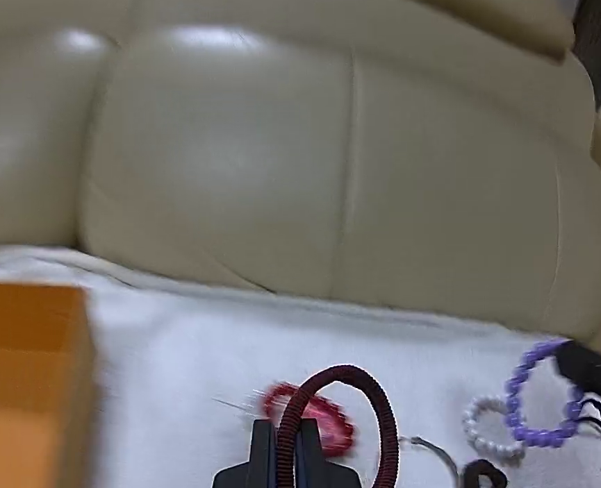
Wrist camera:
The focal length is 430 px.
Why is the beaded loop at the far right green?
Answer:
It isn't green; the beaded loop at the far right is purple.
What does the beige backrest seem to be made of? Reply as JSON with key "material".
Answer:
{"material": "leather or faux leather"}
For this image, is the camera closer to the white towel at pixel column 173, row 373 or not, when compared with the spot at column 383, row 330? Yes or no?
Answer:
Yes.
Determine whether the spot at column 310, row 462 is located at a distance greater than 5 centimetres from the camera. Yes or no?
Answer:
Yes.
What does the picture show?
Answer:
A gripper holds a dark red loop above a white cloth with bracelet-like loops on it, in front of a beige cushioned backrest and beside an orange-brown box.
